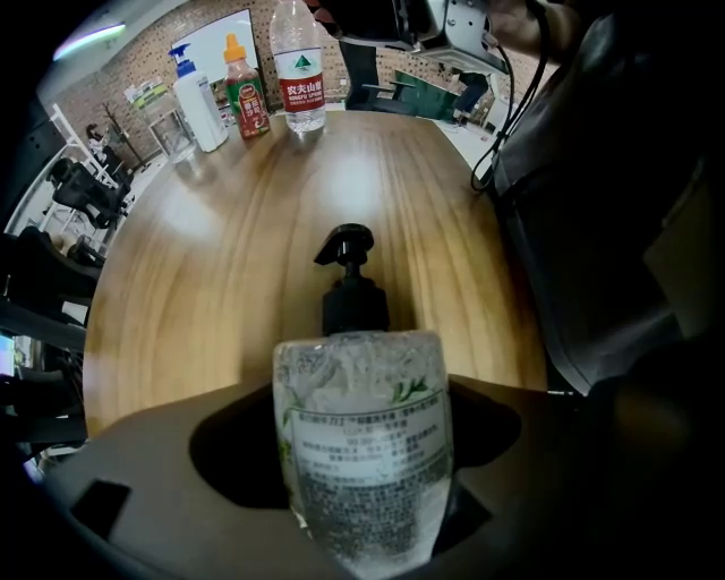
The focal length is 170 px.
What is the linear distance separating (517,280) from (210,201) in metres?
0.379

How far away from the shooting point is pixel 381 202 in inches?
6.74

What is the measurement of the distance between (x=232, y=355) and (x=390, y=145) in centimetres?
32.3

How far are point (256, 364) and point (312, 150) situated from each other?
0.879ft

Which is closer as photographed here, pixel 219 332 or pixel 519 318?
pixel 219 332

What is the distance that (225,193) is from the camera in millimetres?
164

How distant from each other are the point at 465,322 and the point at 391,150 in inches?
9.85

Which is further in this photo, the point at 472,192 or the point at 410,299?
the point at 472,192

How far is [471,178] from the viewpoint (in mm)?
209

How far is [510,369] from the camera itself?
121 millimetres

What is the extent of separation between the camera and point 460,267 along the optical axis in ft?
0.499

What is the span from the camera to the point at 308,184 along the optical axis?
0.569ft

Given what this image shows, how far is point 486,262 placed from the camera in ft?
0.519

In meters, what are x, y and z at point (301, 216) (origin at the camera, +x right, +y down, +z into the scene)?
(-0.059, -0.067, 0.156)

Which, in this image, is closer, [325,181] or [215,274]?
[215,274]

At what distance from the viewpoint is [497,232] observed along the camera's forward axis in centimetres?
17.6

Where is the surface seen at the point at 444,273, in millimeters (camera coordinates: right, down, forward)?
(76, -11, 148)

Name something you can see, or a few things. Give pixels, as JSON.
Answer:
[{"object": "printed label", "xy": [363, 453]}]
